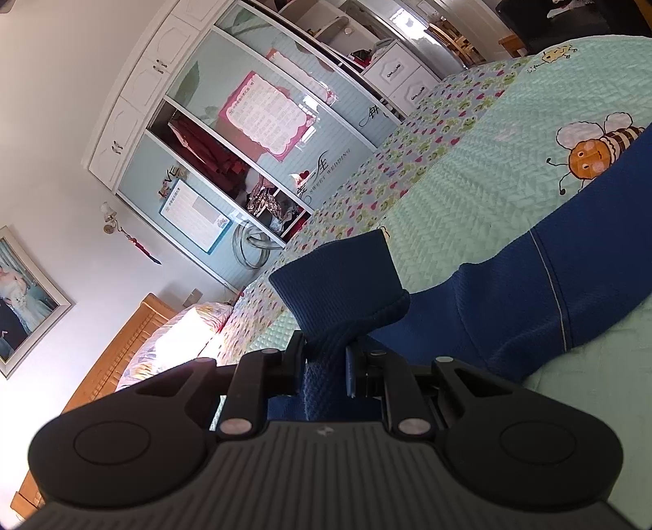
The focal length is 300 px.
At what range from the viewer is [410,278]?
0.398 m

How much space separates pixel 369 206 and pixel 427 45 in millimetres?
3899

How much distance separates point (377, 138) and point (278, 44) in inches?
40.09

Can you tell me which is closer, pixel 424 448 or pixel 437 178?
pixel 424 448

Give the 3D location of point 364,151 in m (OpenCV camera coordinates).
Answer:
(0.264, -0.825, 2.051)

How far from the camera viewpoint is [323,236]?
3.278 feet

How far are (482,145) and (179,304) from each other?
2.300 metres

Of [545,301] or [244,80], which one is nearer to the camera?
[545,301]

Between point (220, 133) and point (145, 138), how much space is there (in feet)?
2.383

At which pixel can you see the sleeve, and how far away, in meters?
(530,294), 0.209 meters

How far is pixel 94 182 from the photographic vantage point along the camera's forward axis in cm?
213.9

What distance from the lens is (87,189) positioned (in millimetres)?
2033

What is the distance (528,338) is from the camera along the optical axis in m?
0.181

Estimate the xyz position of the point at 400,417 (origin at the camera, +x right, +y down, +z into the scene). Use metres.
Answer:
(0.016, 0.034, 0.061)

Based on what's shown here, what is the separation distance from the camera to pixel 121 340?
4.768 ft

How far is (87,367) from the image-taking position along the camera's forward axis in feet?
4.259

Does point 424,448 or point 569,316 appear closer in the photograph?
point 424,448

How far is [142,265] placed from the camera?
82.48 inches
